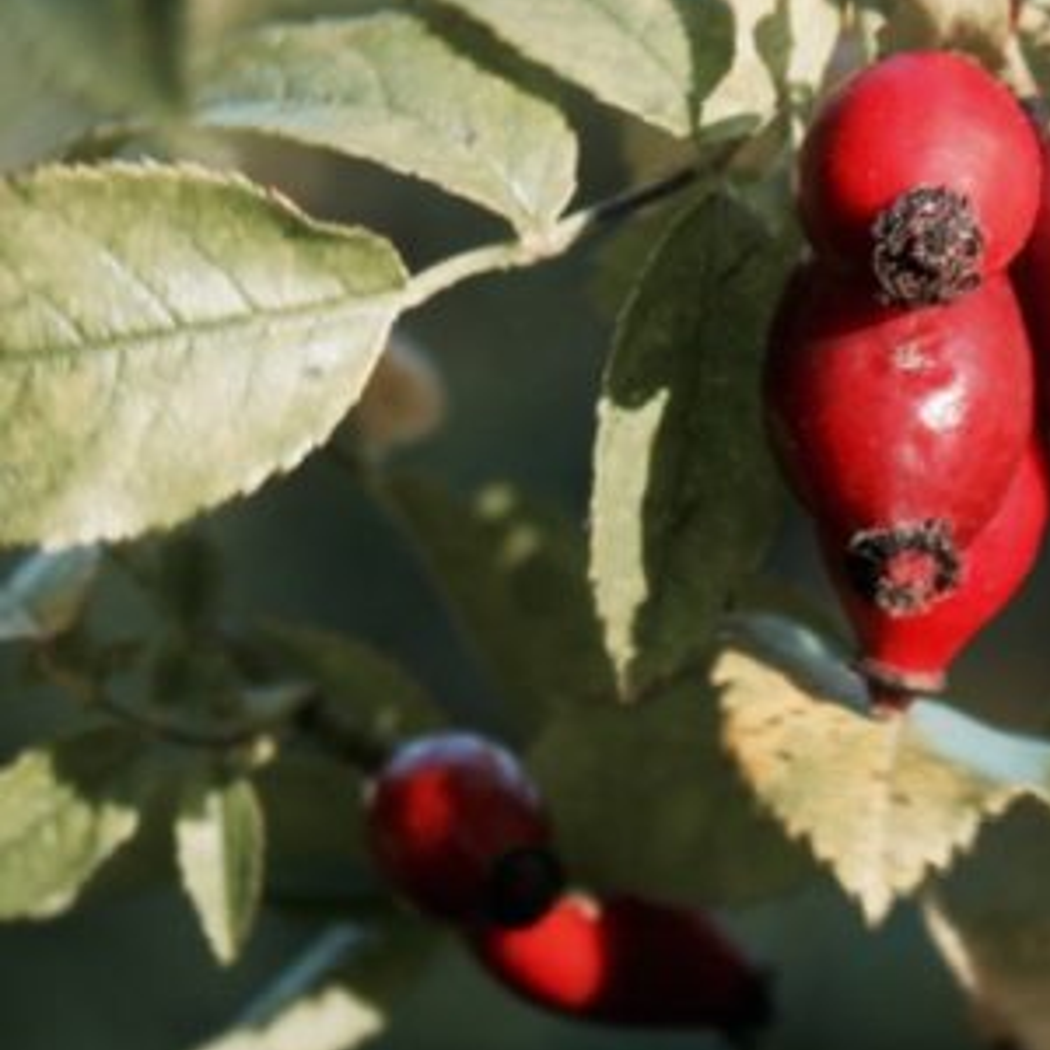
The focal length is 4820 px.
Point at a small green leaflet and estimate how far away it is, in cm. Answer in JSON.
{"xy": [684, 432], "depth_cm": 24.0}
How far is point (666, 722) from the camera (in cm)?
27.1
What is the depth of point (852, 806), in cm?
24.2
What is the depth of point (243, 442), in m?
0.227
